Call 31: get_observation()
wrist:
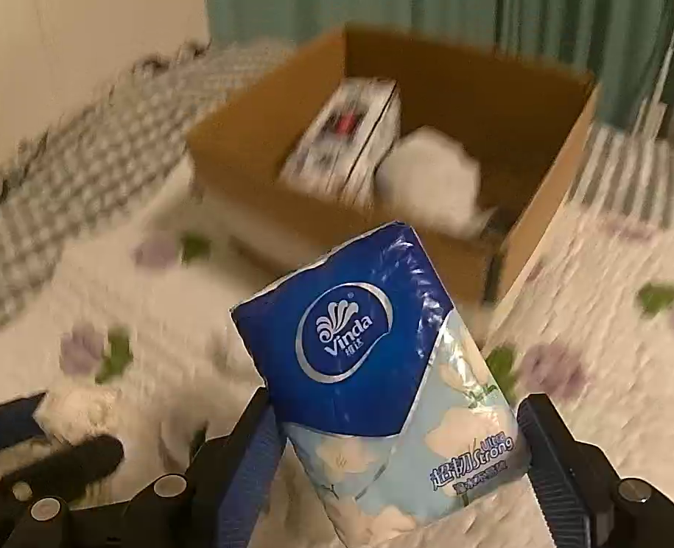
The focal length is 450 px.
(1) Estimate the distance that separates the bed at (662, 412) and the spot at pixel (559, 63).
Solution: 207.5 centimeters
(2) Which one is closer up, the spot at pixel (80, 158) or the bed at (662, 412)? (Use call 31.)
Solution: the bed at (662, 412)
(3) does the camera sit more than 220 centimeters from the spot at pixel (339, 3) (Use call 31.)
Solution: nope
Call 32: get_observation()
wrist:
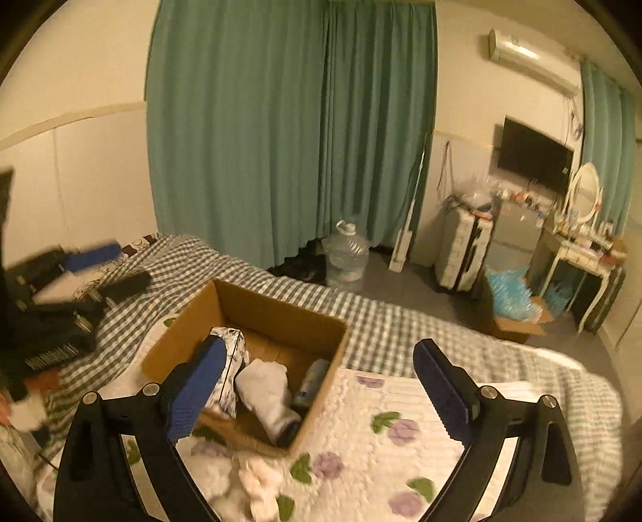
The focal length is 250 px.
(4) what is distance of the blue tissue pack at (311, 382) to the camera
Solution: 30.2 centimeters
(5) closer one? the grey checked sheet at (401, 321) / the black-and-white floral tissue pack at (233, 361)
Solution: the black-and-white floral tissue pack
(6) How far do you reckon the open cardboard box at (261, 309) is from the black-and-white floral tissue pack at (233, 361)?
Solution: 9.5 centimeters
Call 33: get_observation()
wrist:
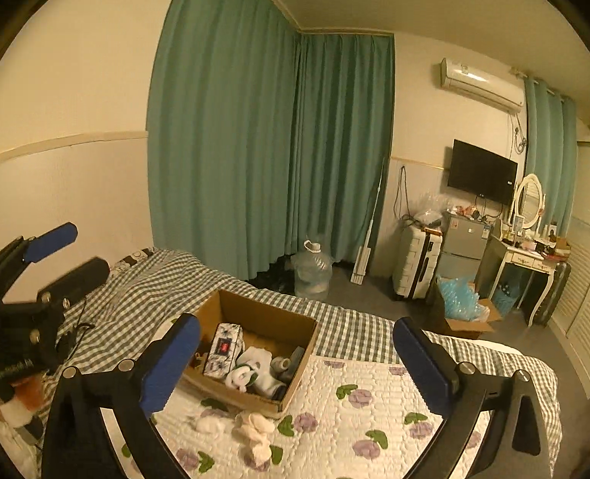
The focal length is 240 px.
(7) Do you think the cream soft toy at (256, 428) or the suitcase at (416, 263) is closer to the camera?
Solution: the cream soft toy
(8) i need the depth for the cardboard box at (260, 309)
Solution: 45.0 centimeters
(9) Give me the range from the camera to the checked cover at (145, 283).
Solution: 55.0 centimeters
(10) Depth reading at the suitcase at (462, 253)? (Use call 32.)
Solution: 146.9 centimeters
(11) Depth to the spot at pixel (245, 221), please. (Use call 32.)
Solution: 129.7 centimeters
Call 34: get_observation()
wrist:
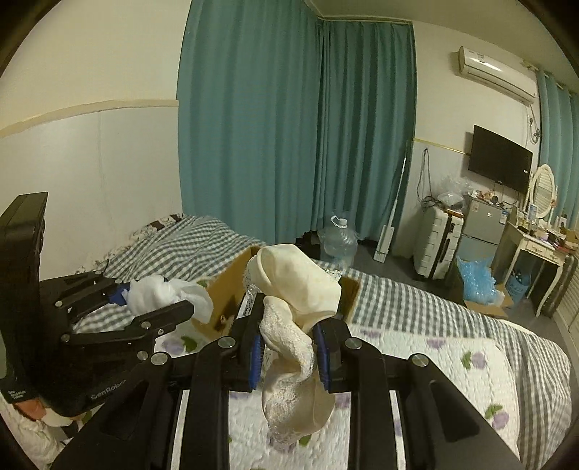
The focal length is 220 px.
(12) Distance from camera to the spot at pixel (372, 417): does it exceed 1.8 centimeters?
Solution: yep
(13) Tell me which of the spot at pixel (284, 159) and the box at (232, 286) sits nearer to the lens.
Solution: the box at (232, 286)
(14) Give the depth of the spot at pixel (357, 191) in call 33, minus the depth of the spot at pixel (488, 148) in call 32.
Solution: 69.9 centimeters
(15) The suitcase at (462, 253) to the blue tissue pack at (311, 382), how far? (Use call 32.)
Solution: 153.8 centimeters
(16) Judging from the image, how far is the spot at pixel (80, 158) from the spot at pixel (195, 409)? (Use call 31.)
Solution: 30.3 centimeters
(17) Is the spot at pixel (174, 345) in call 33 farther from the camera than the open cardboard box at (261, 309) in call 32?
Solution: nope
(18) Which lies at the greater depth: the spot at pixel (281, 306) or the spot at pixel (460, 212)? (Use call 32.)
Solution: the spot at pixel (460, 212)
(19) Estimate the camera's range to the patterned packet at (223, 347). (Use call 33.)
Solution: 36.4 centimeters
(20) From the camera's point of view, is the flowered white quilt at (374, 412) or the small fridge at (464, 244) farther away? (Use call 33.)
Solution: the small fridge
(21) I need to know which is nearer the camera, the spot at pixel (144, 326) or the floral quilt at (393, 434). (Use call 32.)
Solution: the floral quilt at (393, 434)
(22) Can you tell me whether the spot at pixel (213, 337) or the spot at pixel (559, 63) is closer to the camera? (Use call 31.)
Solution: the spot at pixel (213, 337)
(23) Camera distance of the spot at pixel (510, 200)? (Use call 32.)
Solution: 125.6 centimeters
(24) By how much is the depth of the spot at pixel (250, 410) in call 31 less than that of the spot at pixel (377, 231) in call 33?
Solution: 196.5 centimeters
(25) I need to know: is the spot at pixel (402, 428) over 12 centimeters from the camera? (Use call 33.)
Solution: yep
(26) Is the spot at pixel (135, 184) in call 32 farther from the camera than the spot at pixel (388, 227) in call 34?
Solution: nope
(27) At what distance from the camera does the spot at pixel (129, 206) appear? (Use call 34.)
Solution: 60.2 centimeters
